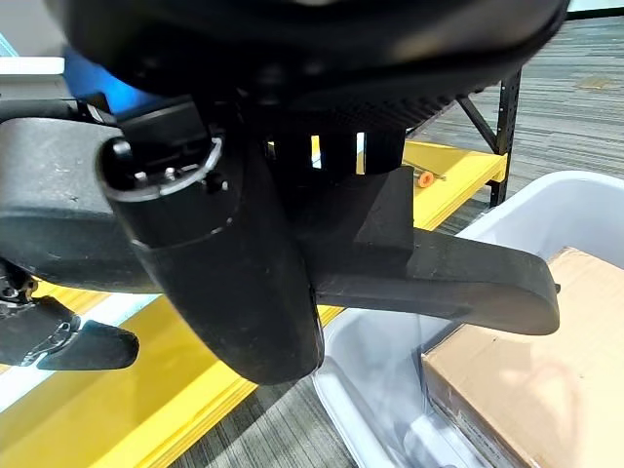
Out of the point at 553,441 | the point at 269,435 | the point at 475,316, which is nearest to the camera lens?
the point at 475,316

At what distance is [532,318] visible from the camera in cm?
10.0

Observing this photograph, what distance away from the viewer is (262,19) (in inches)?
1.56

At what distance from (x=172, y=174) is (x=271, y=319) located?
1.52 inches

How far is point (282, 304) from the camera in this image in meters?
0.069

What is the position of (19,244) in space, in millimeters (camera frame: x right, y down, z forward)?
(-69, 0, 68)

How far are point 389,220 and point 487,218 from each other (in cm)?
36.7

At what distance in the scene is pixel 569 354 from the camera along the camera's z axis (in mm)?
313

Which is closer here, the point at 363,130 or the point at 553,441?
the point at 363,130

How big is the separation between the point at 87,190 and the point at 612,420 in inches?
16.39

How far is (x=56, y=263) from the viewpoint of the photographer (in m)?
0.073

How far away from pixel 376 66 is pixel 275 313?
5.4cm

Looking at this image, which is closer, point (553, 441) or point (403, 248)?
point (403, 248)

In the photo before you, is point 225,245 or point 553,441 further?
point 553,441

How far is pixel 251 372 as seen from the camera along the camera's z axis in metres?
0.083

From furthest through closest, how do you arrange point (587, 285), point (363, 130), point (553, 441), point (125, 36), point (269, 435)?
1. point (269, 435)
2. point (587, 285)
3. point (553, 441)
4. point (363, 130)
5. point (125, 36)

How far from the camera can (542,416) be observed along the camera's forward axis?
0.282 metres

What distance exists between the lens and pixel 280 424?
0.736 metres

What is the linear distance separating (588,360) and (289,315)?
0.388 metres

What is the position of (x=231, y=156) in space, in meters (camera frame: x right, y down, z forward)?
(-0.015, -0.016, 0.054)

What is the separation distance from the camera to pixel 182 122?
51 mm

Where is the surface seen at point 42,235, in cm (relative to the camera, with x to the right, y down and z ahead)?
(-6.1, -0.2, 6.6)

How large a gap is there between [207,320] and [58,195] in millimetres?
41
